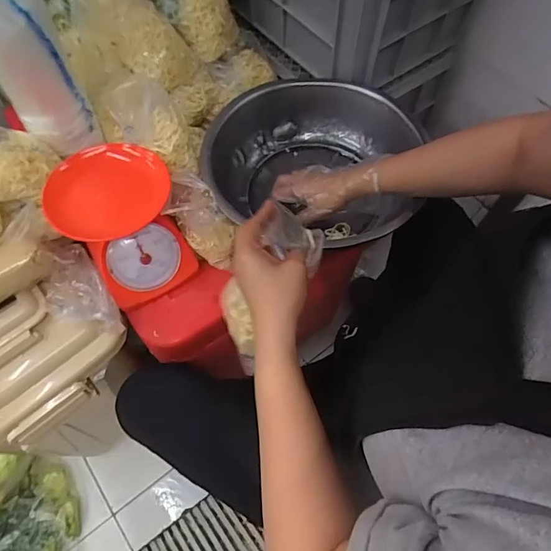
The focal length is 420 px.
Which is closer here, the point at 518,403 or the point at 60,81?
the point at 518,403

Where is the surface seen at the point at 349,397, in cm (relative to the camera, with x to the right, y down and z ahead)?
(13.2, 21.8, 74.1)

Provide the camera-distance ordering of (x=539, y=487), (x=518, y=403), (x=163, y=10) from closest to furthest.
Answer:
(x=539, y=487) < (x=518, y=403) < (x=163, y=10)

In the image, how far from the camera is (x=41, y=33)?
20.50 inches

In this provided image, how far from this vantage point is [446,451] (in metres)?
0.24

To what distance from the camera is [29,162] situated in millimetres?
557

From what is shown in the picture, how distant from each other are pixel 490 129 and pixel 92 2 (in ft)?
2.07

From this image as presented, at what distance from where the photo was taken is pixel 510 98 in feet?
3.10

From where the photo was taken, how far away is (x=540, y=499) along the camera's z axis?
0.17 metres

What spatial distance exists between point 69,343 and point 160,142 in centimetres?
32.5

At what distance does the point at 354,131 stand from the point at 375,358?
423 mm

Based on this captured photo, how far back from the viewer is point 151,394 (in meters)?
0.63

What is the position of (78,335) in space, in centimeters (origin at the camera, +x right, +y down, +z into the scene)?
(-29.2, 8.9, 61.4)

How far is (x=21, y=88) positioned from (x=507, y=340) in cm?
82.4

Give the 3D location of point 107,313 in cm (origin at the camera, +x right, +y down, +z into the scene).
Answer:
(-24.5, 5.6, 60.6)

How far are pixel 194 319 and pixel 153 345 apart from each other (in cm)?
7.5

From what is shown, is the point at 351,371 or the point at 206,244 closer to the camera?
the point at 206,244

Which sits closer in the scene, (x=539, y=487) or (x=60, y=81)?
(x=539, y=487)

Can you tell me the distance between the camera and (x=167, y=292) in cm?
66.0

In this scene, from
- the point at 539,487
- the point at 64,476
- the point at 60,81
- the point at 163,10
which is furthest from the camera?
the point at 64,476

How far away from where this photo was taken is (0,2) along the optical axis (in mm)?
472

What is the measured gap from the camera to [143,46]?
0.67m

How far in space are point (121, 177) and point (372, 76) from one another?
0.48 metres
